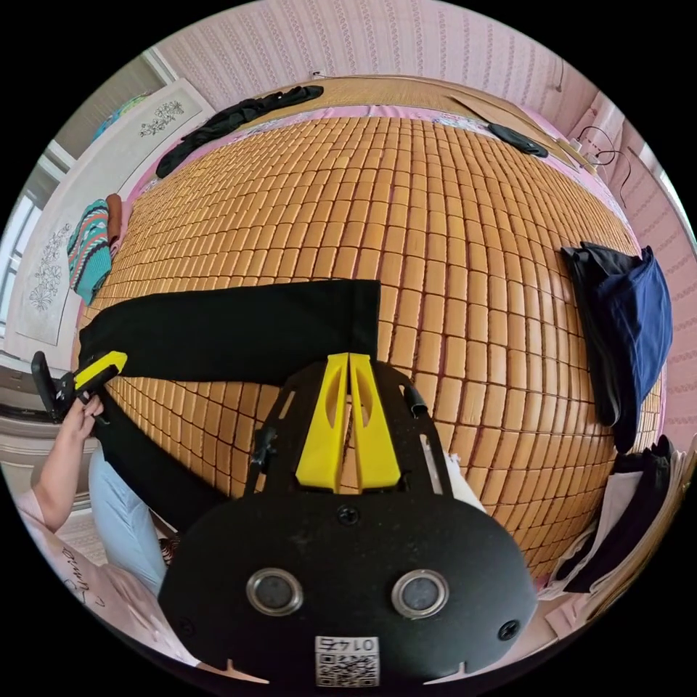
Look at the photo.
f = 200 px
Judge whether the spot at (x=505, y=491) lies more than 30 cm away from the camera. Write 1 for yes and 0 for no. 0
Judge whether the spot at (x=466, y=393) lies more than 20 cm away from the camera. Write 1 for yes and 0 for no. 0
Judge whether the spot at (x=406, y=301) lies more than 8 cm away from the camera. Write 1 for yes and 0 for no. 1
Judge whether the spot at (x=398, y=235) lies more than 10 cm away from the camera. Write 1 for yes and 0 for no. 1
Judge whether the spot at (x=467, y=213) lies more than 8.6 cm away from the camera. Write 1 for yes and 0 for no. 1
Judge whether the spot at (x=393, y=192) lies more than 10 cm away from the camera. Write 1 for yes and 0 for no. 1
